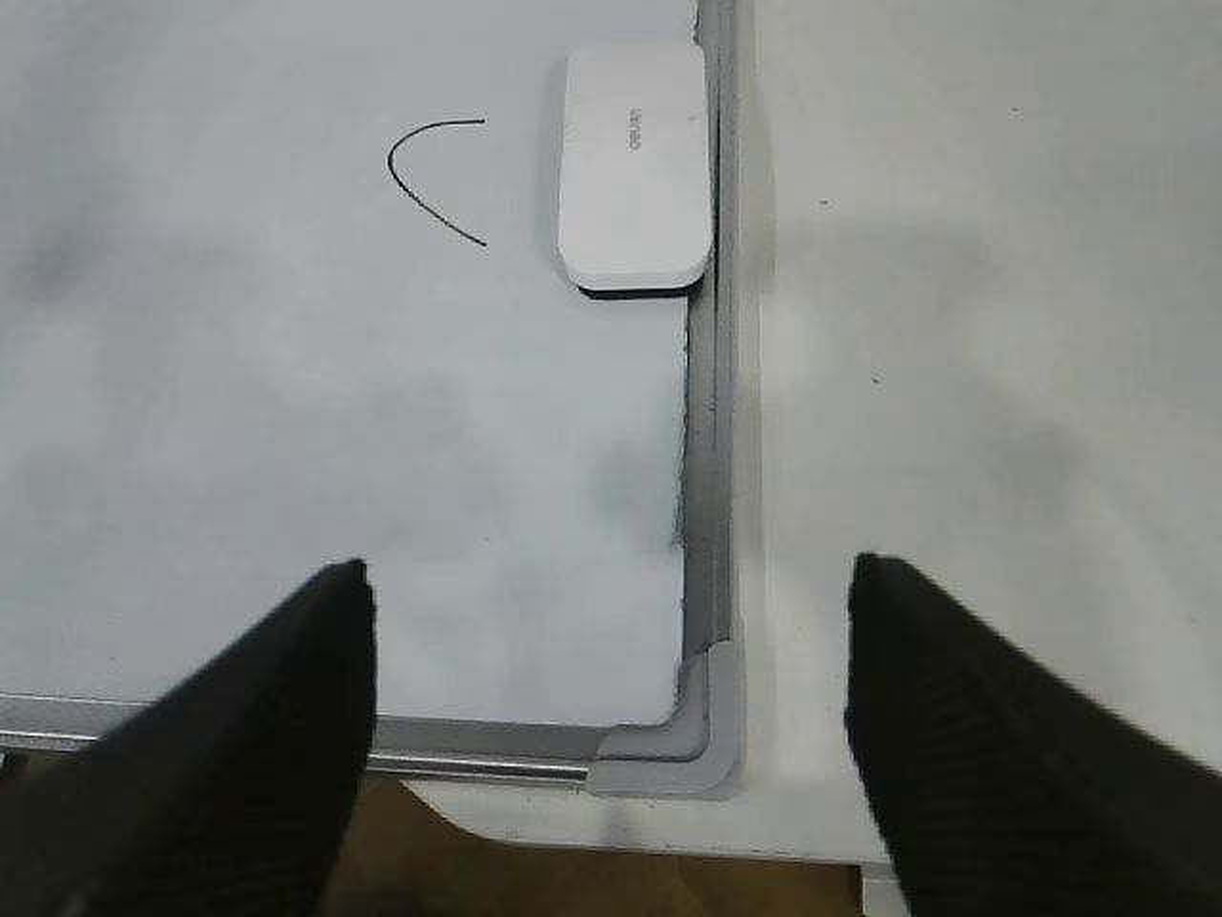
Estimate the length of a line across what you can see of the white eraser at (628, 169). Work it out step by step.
Actual size ≈ 6.3 cm
Edges: (562, 169), (709, 169)
Size in pixels = 709 − 562 = 147 px
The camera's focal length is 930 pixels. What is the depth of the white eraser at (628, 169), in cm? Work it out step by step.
Depth = focal length × actual size / size in pixels = 930 × 6.3 / 147 = 39.9 cm
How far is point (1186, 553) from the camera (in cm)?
33.9
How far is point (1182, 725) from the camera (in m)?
0.311
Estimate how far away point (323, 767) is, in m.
0.098
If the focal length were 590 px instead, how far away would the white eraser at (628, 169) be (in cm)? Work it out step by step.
Depth = focal length × actual size / size in pixels = 590 × 6.3 / 147 = 25.3 cm
